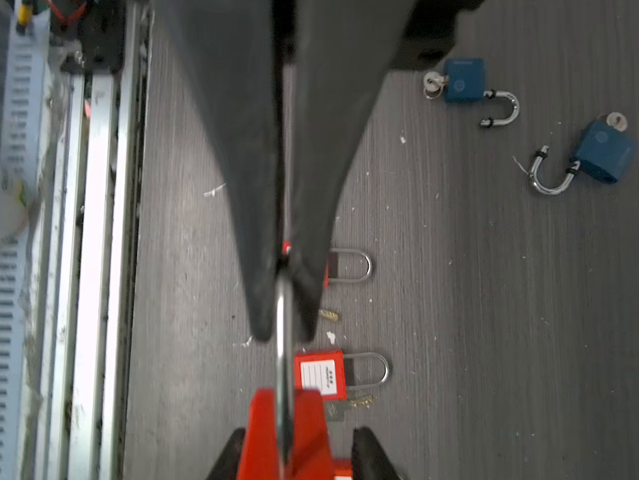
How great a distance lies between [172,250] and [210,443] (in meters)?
0.174

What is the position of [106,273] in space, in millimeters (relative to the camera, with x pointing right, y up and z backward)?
(-210, -31, -325)

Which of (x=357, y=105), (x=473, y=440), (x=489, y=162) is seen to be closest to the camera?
(x=357, y=105)

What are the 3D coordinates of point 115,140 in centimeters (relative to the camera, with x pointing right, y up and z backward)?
(-20.8, 9.4, -33.9)

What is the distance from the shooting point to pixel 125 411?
0.318 m

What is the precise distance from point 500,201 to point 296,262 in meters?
0.326

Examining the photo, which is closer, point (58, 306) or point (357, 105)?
point (357, 105)

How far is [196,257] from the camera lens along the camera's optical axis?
0.327 m

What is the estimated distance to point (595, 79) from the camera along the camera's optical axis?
353 mm

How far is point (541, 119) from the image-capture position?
13.71 inches

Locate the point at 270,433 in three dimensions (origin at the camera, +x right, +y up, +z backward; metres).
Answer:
(-0.012, -0.045, -0.083)

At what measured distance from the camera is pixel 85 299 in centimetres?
31.8

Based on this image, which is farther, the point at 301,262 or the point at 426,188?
the point at 426,188

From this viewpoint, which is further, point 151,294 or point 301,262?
point 151,294

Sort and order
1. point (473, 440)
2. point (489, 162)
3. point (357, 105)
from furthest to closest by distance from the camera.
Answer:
1. point (489, 162)
2. point (473, 440)
3. point (357, 105)

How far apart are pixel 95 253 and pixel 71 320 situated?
0.065 meters

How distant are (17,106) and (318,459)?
1.417ft

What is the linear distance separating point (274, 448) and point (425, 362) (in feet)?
0.896

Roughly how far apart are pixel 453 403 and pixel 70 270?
38.4cm

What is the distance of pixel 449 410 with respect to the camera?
12.48 inches

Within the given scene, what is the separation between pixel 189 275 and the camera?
325 millimetres

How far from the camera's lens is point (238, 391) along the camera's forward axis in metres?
0.315

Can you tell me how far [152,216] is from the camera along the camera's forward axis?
1.083ft
